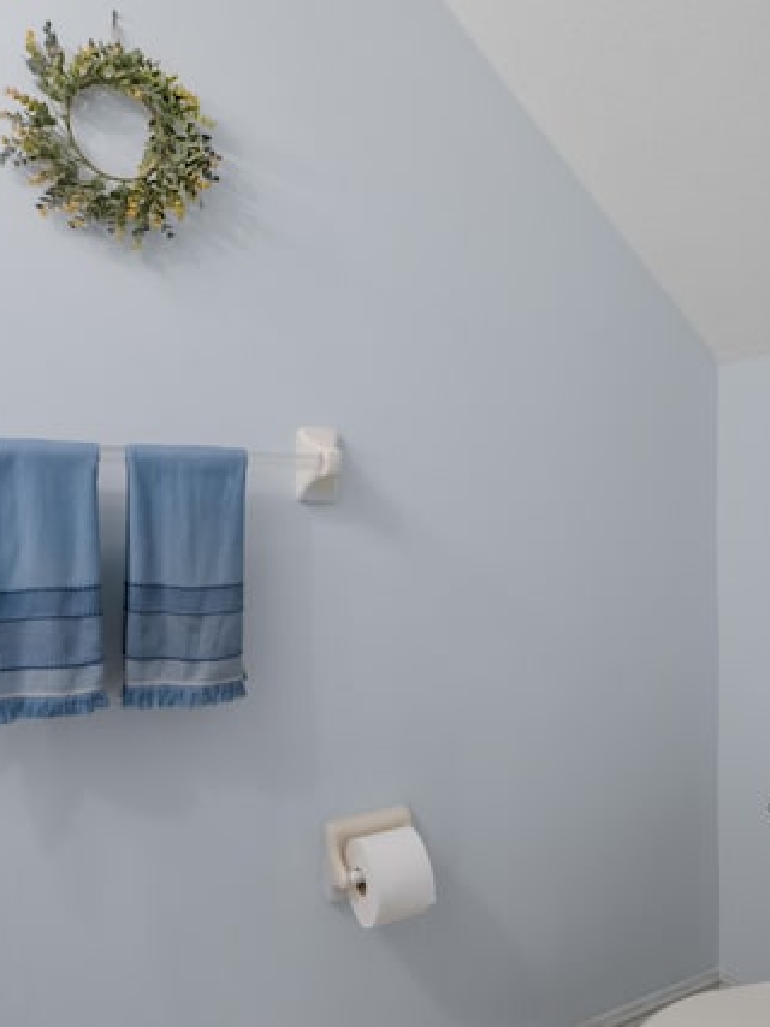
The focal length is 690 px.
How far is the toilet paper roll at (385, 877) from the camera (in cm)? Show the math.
Edges: (378, 832), (398, 921)
Actual span ~ 15.0 cm
Span in pixels = sqrt((398 - 378)**2 + (921 - 832)**2) = 91 px
Depth = focal length * actual span / span in pixels = 690 * 15.0 / 91 = 113.7 cm
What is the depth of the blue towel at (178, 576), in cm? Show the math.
Edges: (186, 446), (184, 708)
Actual span ~ 38.6 cm
Span in pixels = sqrt((186 - 184)**2 + (708 - 446)**2) = 262 px
Depth = focal length * actual span / span in pixels = 690 * 38.6 / 262 = 101.7 cm
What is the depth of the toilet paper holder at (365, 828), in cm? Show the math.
Edges: (408, 810), (331, 890)
Actual span ~ 19.3 cm
Span in pixels = sqrt((408 - 331)**2 + (890 - 810)**2) = 111 px
Depth = focal length * actual span / span in pixels = 690 * 19.3 / 111 = 120.0 cm
